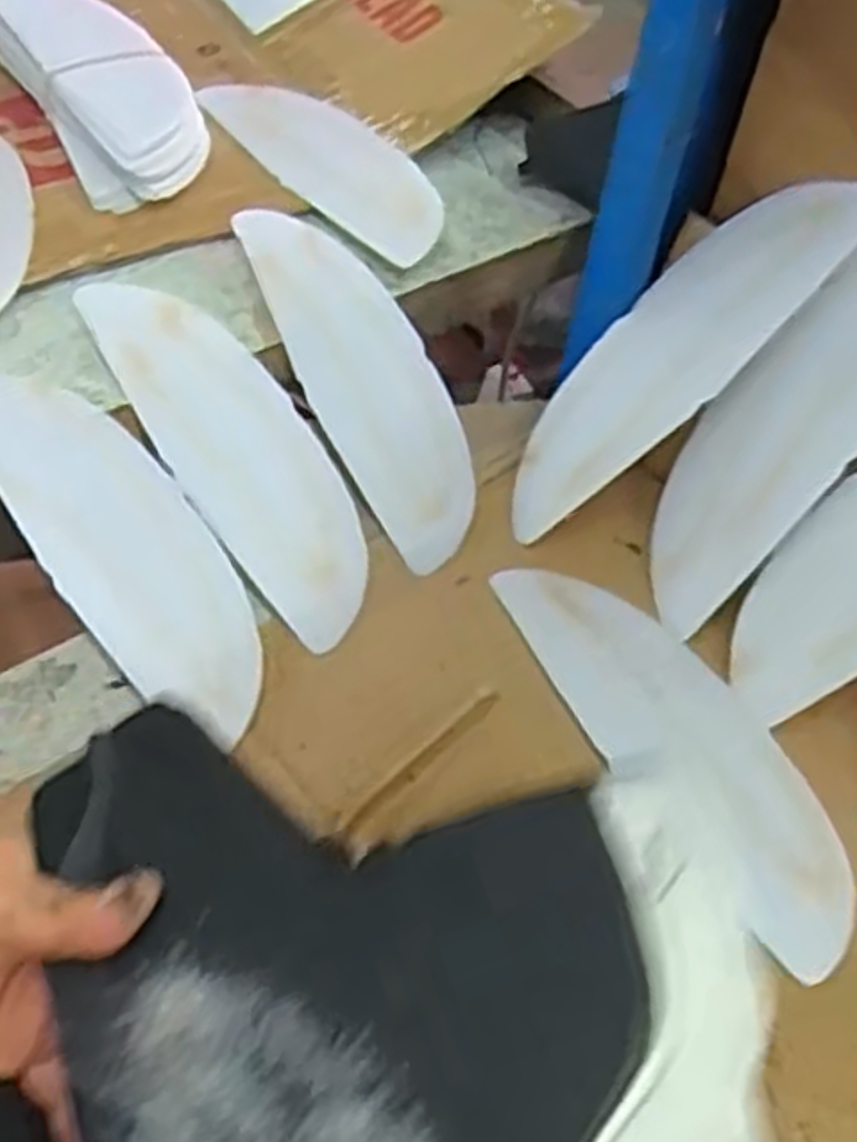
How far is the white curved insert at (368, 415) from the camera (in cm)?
61.1
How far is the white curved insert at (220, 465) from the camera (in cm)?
59.1
